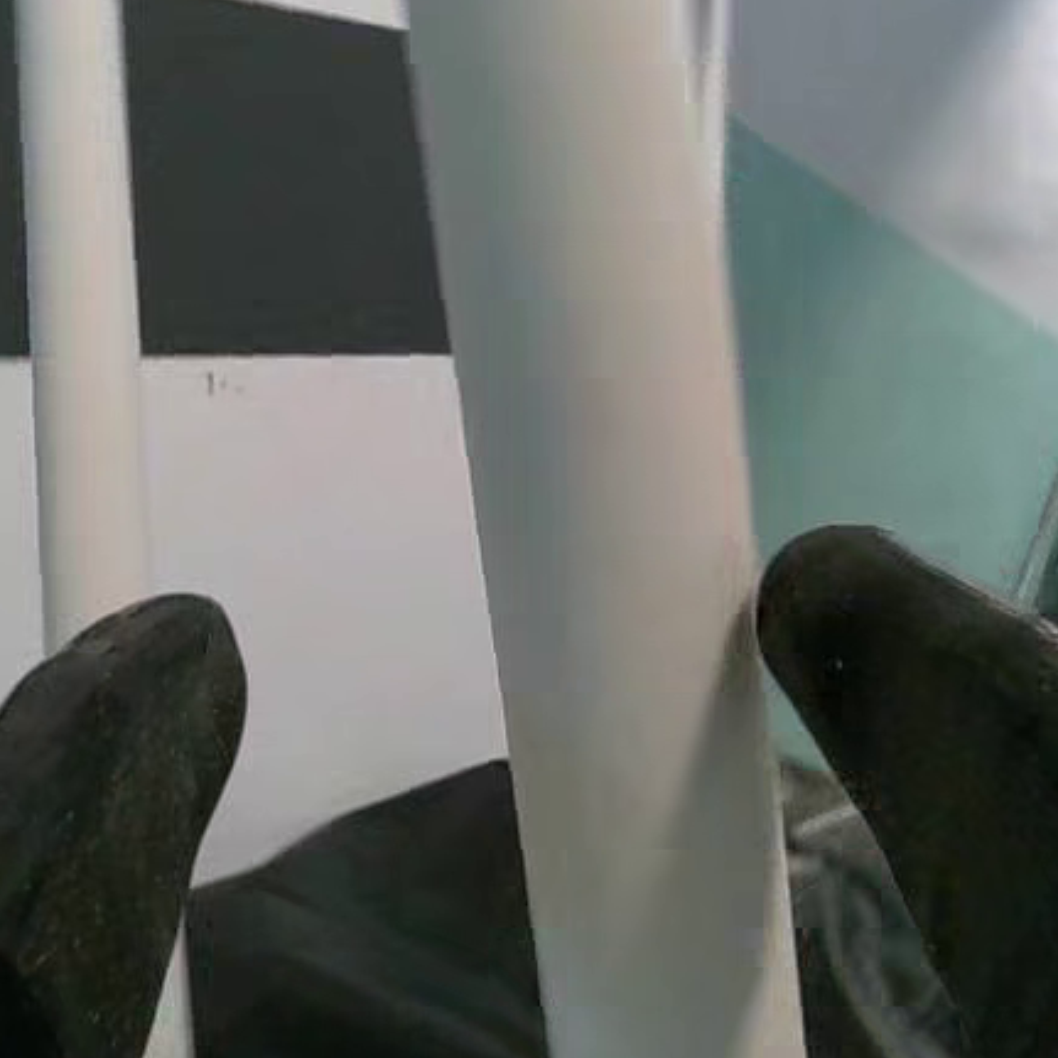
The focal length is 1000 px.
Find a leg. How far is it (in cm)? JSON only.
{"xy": [583, 401], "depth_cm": 9.4}
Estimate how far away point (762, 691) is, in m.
0.103
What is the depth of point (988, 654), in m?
0.071
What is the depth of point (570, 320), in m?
0.093
